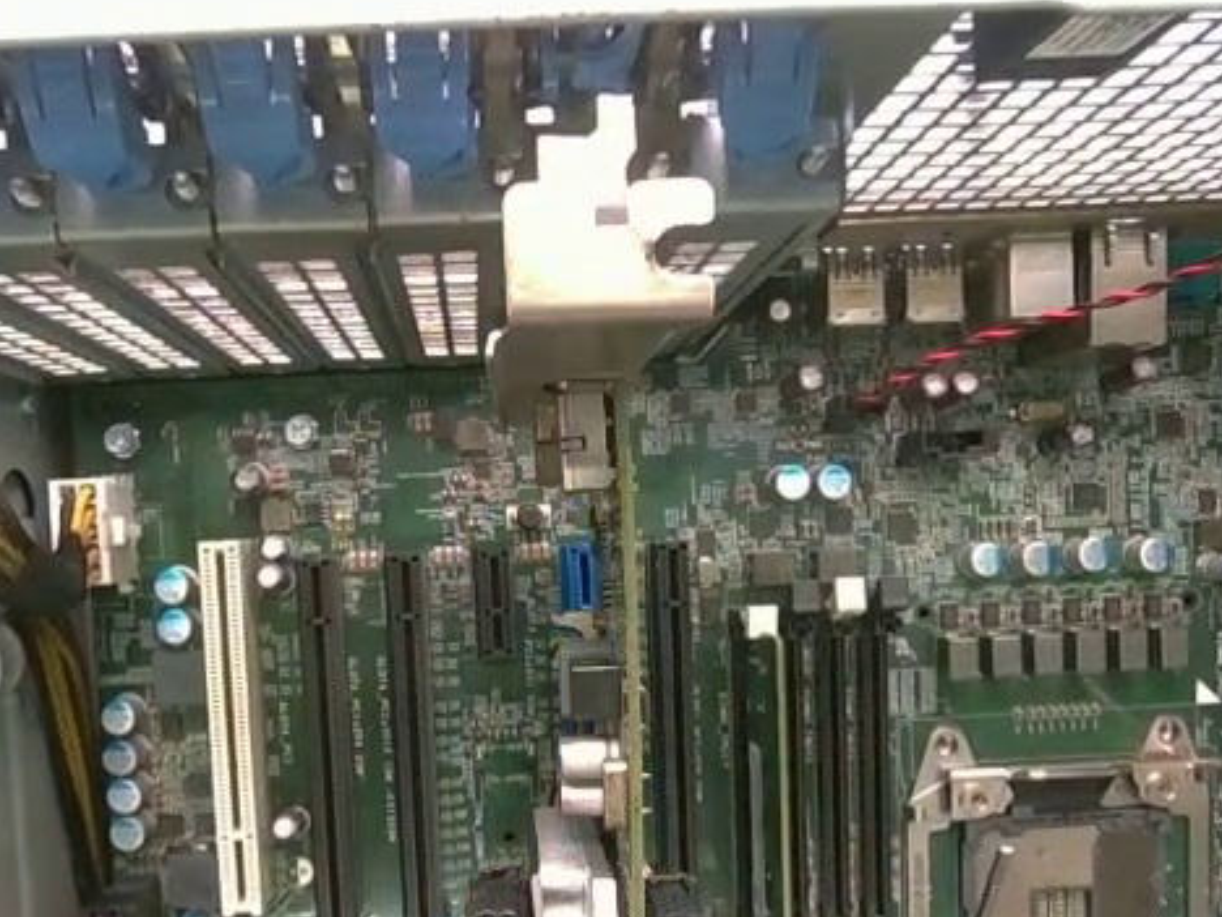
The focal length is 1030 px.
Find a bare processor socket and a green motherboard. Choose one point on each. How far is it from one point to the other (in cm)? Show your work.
Bare processor socket: pixel (1066, 905), depth: about 25.2 cm
Green motherboard: pixel (860, 617), depth: about 23.5 cm
Gap in the image plane: about 9.1 cm
Depth gap = 25.2 - 23.5 = 1.7 cm
Straight-line distance = sqrt(gap in the image plane^2 + depth gap^2) = sqrt(9.1^2 + 1.7^2) = 9.3 cm
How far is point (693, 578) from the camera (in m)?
0.246
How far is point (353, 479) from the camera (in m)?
0.242
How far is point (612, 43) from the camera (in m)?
0.120
